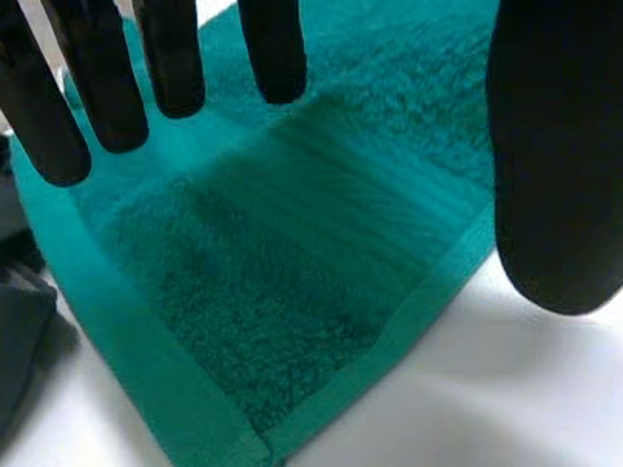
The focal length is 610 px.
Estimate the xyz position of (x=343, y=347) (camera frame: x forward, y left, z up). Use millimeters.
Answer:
(145, -7, -27)

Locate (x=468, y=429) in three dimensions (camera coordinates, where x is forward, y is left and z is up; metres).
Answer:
(0.118, -0.030, -0.038)

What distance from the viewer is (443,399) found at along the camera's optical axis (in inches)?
4.89

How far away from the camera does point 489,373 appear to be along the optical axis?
0.409ft

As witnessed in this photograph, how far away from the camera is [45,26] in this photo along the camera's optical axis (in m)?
0.572

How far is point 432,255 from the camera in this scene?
0.492ft

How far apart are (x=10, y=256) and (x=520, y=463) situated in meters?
0.194

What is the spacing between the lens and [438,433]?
0.119 m

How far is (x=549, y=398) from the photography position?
0.117 m

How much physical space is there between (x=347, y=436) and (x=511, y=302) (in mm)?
47

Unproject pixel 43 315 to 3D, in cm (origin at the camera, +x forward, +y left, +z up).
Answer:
(17.7, 8.1, -2.5)

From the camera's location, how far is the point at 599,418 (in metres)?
0.111

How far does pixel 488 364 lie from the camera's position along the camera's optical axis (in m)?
0.127

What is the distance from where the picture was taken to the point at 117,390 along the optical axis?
16.7 cm
